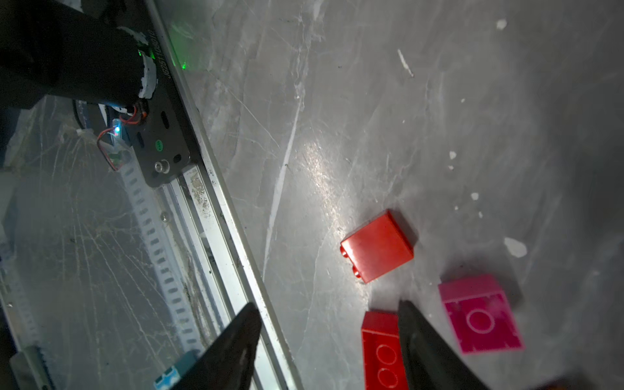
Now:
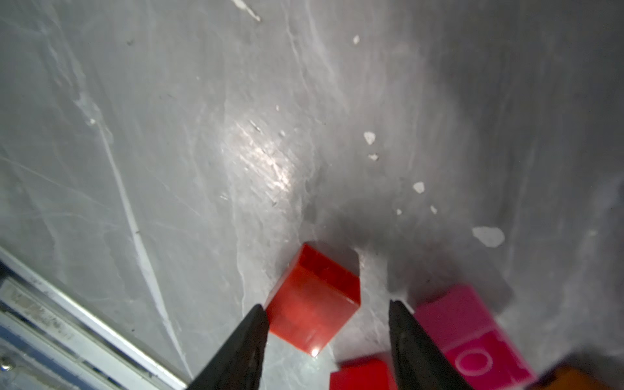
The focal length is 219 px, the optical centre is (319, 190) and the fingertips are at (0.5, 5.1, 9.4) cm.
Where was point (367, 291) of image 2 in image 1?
[415, 258]
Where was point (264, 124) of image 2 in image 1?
[392, 128]
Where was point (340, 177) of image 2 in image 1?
[425, 173]
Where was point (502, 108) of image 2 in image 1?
[543, 163]
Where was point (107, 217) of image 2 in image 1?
[274, 150]
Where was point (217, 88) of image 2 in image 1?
[374, 101]
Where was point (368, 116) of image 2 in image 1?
[455, 143]
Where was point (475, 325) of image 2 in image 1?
[488, 292]
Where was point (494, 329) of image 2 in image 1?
[501, 300]
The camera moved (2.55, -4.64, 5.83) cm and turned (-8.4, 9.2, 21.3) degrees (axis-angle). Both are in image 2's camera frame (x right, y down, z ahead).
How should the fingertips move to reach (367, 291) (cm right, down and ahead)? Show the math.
In image 1: (415, 258)
Lens distortion: small
With the camera's turn undone = (415, 258) rotated by (8.4, -9.2, -21.3) degrees = (385, 192)
Disparity in y = 192 − 291 = -99 px
Pixels from centre = 192 − 190 = 2 px
Depth = (focal length × move down − pixels from centre × move ahead) / disparity = (219 × (-4.64) − 2 × 5.83) / (-99) = (-1016.16 − 11.66) / (-99) = -1027.82 / (-99) = 10.4 cm
Right of the camera ≈ 2.3 cm
Down from the camera ≈ 4.5 cm
Offset = (right, down, depth) − fingertips = (2.3, 4.5, 10.4) − (0.5, 5.1, 9.4) = (1.8, -0.6, 1.0) cm
Between the fingers? maybe
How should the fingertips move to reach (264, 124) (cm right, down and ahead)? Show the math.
In image 1: (392, 128)
Lens distortion: small
With the camera's turn undone = (392, 128) rotated by (8.4, -9.2, -21.3) degrees = (325, 78)
Disparity in x = 325 − 264 = 61 px
Pixels from centre = 325 − 319 = 6 px
Depth = (focal length × move right − pixels from centre × move ahead) / disparity = (219 × 2.55 − 6 × 5.83) / 61 = (558.45 − 34.98) / 61 = 523.47 / 61 = 8.6 cm
Right of the camera ≈ -2.1 cm
Down from the camera ≈ -2.4 cm
Offset = (right, down, depth) − fingertips = (-2.1, -2.4, 8.6) − (0.5, 5.1, 9.4) = (-2.6, -7.5, -0.8) cm
Between the fingers? no
